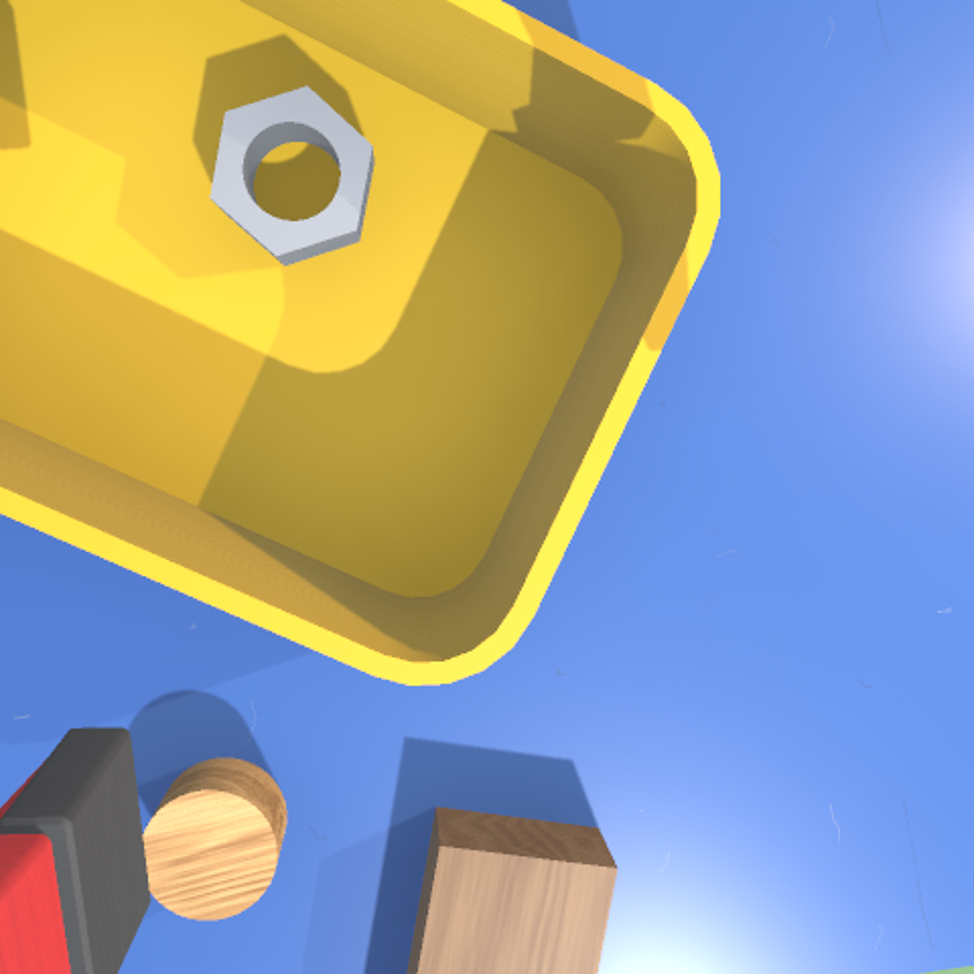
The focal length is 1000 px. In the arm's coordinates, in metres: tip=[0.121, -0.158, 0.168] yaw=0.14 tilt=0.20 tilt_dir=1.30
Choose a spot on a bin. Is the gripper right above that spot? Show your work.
Bin: pixel (226, 372)
Where the gripper would land: (476, 591)
Error right in the picture ≈ -0.059 m
Error up in the picture ≈ 0.055 m
Picture right, in the arm's axes = (cos(yaw), sin(yaw)) = (cos(0.14), sin(0.14)) = (0.990, 0.140)
Picture up, in the arm's axes = (-sin(yaw), cos(yaw)) = (-0.140, 0.990)
Move = error right * picture right + error up * picture up = -0.059 * (0.990, 0.140) + 0.055 * (-0.140, 0.990) = (-0.066, 0.046) m
Target = tip + move = (0.121, -0.158) + (-0.066, 0.046) = (0.055, -0.112) m
Length of the move = sqrt((-0.066)^2 + 0.046^2) = 0.080 m
Lined up (within 0.02 m)? 0.080 >= 0.02, so no
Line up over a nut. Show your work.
Nut: pixel (264, 136)
Where the gripper would land: (476, 591)
Error right in the picture ≈ -0.046 m
Error up in the picture ≈ 0.106 m
Picture right, in the arm's axes = (cos(yaw), sin(yaw)) = (cos(0.14), sin(0.14)) = (0.990, 0.140)
Picture up, in the arm's axes = (-sin(yaw), cos(yaw)) = (-0.140, 0.990)
Move = error right * picture right + error up * picture up = -0.046 * (0.990, 0.140) + 0.106 * (-0.140, 0.990) = (-0.060, 0.098) m
Target = tip + move = (0.121, -0.158) + (-0.060, 0.098) = (0.061, -0.060) m
Length of the move = sqrt((-0.060)^2 + 0.098^2) = 0.115 m
Lined up before the move (within 0.02 m)? 0.115 >= 0.02, so no
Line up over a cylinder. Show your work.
Cylinder: pixel (216, 839)
Where the gripper would land: (476, 591)
Error right in the picture ≈ -0.063 m
Error up in the picture ≈ -0.051 m
Picture right, in the arm's axes = (cos(yaw), sin(yaw)) = (cos(0.14), sin(0.14)) = (0.990, 0.140)
Picture up, in the arm's axes = (-sin(yaw), cos(yaw)) = (-0.140, 0.990)
Move = error right * picture right + error up * picture up = -0.063 * (0.990, 0.140) + (-0.051) * (-0.140, 0.990) = (-0.055, -0.059) m
Target = tip + move = (0.121, -0.158) + (-0.055, -0.059) = (0.066, -0.217) m
Length of the move = sqrt((-0.055)^2 + (-0.059)^2) = 0.081 m
Lined up before the move (within 0.02 m)? 0.081 >= 0.02, so no
